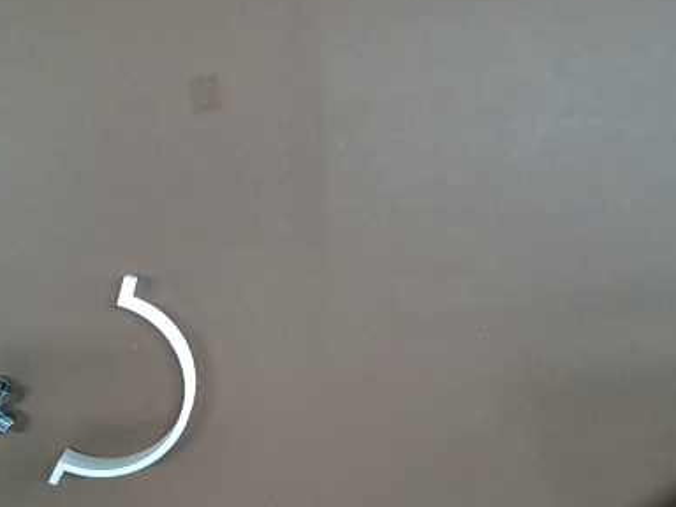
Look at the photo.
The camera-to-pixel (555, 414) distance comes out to 0.626 m.
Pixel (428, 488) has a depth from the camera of 0.617 m.
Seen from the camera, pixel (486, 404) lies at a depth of 0.618 m.
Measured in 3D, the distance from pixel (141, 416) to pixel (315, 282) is 0.194 m.
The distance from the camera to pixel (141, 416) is 0.581 m.
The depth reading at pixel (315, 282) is 0.591 m.
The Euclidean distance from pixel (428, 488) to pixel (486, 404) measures 0.093 m.
